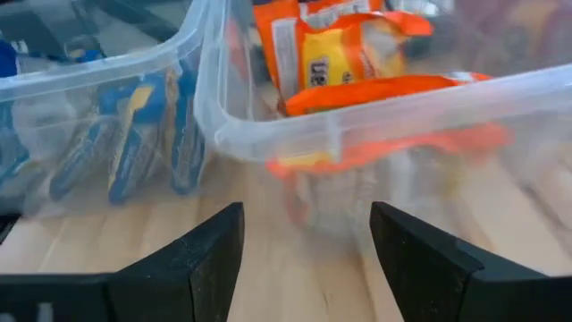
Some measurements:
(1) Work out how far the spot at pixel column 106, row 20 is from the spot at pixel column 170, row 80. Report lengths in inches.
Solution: 8.9 inches.
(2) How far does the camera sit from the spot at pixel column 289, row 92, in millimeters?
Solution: 223 millimeters.
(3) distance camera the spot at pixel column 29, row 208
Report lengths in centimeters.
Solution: 28.8 centimeters.
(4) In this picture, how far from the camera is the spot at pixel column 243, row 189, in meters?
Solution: 0.274 meters.
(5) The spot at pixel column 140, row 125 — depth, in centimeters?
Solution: 20.6 centimeters.
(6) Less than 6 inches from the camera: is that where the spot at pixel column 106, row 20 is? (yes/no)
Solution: No.
